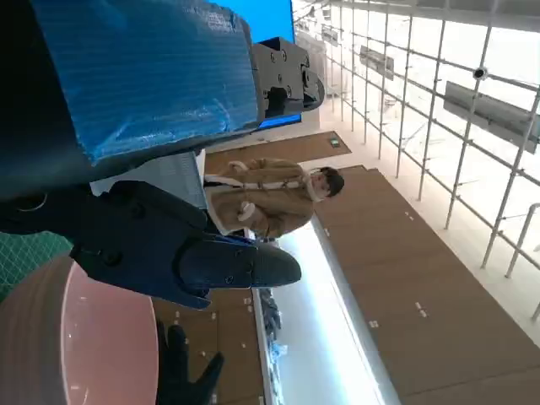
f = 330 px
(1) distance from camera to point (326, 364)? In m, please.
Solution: 2.55 m
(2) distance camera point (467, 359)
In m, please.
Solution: 2.28 m
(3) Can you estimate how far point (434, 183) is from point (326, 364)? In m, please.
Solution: 2.58 m
